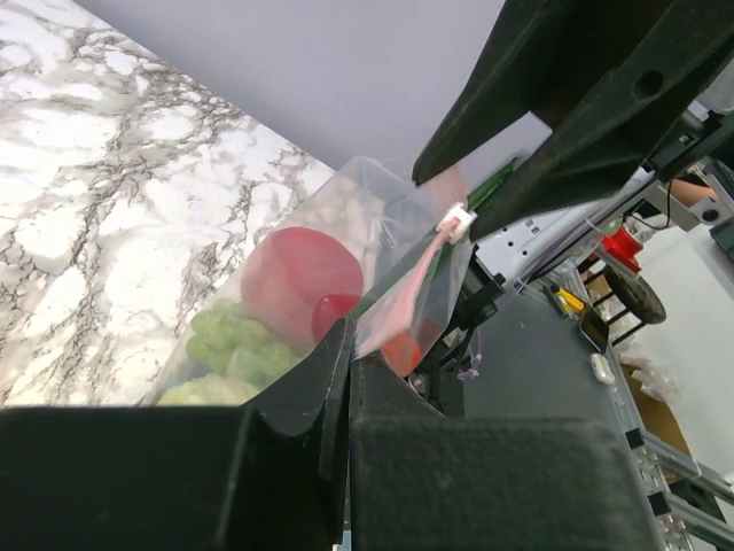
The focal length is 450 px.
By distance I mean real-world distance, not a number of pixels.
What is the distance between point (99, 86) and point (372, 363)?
615mm

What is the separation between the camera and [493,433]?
3.3 cm

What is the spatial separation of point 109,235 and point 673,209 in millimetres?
885

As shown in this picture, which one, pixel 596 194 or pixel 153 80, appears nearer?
pixel 596 194

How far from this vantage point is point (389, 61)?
2.204 feet

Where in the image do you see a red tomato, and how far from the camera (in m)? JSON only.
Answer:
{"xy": [301, 276], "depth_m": 0.277}

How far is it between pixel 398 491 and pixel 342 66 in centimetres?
73.6

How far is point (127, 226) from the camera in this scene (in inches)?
17.69

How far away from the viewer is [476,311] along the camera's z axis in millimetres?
514

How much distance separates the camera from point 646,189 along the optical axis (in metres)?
0.464

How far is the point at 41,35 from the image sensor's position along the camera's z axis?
21.51 inches

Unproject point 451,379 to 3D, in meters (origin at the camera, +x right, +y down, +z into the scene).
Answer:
(0.107, 0.129, 0.591)

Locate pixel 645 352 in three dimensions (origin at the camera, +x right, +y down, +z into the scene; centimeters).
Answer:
(153.1, 40.0, 247.8)

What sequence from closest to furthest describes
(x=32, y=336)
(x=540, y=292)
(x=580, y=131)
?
(x=580, y=131) → (x=32, y=336) → (x=540, y=292)

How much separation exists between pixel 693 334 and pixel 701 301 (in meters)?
0.191

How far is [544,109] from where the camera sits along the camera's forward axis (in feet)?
0.712

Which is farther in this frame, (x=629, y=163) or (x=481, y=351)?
(x=481, y=351)

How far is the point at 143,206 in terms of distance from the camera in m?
0.477

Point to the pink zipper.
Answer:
(411, 287)
